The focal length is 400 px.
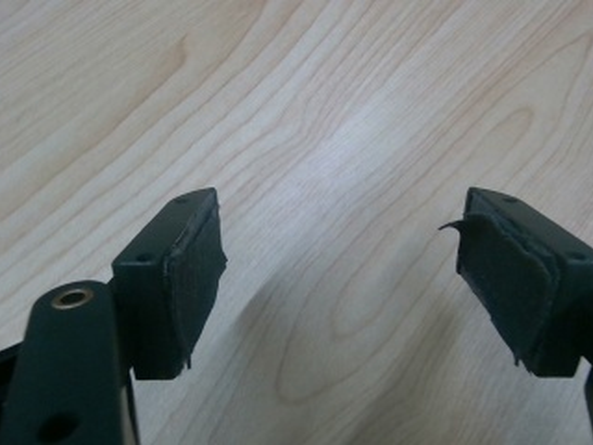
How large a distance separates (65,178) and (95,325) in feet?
0.352

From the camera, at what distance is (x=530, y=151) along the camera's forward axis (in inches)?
5.24

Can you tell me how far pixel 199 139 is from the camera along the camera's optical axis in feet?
0.501

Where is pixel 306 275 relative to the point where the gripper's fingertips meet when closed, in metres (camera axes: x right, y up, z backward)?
(-0.011, -0.014, -0.011)

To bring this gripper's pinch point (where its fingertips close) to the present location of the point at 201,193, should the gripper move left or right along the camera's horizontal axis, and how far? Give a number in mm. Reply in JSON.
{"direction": "left", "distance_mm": 38}

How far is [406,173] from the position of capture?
13.5 cm

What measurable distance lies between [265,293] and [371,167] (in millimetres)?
56

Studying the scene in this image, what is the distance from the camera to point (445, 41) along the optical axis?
162mm

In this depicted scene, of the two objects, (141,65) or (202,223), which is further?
(141,65)

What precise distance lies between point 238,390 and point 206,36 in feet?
0.486

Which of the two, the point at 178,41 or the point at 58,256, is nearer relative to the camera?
the point at 58,256

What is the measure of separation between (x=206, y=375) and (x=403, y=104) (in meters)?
0.114

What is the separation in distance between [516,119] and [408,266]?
2.76 inches

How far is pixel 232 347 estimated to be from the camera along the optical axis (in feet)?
0.377

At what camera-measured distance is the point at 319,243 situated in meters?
0.127

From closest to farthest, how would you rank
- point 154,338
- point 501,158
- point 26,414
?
point 26,414
point 154,338
point 501,158

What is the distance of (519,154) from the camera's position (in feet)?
0.436

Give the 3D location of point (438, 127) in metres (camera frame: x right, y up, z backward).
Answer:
(0.051, 0.034, -0.142)

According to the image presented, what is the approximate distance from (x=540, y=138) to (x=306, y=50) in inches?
3.81

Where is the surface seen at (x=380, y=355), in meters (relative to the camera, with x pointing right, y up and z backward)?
(0.023, -0.036, -0.108)

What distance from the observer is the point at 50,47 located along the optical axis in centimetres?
18.8

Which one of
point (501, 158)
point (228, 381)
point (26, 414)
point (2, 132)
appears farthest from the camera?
point (2, 132)

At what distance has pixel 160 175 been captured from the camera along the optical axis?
0.147m

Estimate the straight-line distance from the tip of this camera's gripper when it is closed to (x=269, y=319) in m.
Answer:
0.035

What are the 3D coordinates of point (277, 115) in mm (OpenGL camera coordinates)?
(-7, 41, -154)

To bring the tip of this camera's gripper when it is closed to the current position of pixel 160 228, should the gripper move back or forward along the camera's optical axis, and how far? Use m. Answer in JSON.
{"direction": "back", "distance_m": 0.029}
